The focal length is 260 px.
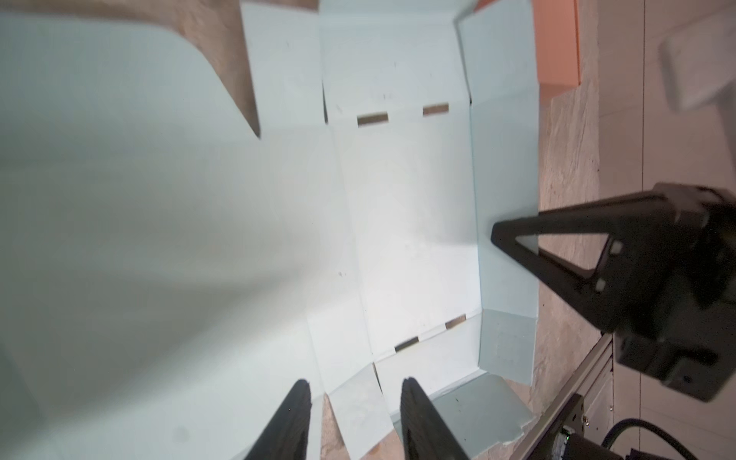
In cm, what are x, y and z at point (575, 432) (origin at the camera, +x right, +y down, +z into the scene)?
(33.7, 26.7, 39.0)

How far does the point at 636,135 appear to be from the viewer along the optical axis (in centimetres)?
47.5

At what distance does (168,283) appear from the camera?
4.53 inches

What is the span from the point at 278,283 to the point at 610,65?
0.710 m

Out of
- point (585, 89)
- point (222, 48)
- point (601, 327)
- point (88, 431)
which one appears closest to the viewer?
point (88, 431)

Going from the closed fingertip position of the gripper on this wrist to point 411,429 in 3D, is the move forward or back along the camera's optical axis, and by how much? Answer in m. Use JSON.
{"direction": "back", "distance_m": 0.018}

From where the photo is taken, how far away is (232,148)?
12.6 cm

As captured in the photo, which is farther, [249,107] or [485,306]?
[485,306]

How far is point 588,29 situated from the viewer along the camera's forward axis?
41.2cm

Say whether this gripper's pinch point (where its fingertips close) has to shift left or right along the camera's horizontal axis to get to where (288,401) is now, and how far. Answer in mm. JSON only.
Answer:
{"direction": "left", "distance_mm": 20}

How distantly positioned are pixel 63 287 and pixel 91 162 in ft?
0.150

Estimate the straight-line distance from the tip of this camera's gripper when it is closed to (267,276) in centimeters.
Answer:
7.3

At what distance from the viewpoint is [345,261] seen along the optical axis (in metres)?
0.160

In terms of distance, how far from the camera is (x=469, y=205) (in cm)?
19.2

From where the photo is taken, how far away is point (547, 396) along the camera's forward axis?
36.7cm

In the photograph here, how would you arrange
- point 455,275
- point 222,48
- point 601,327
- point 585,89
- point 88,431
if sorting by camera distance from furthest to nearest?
1. point 585,89
2. point 455,275
3. point 601,327
4. point 222,48
5. point 88,431

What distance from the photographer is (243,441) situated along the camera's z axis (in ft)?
0.446

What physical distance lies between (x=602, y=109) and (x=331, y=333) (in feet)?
2.213

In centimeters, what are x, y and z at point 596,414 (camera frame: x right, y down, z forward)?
(45.1, 29.5, 47.8)

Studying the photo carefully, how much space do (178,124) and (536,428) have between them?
0.488 metres

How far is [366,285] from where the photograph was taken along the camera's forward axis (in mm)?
169

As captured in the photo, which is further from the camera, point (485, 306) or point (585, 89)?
point (585, 89)

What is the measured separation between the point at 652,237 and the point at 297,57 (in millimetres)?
189

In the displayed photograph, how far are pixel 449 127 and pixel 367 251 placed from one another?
99 millimetres

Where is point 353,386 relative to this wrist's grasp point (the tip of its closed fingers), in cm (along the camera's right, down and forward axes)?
(0.0, 3.8, 7.8)

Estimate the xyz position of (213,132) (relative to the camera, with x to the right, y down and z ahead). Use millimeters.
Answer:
(-67, -50, 122)

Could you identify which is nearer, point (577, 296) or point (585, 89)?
point (577, 296)
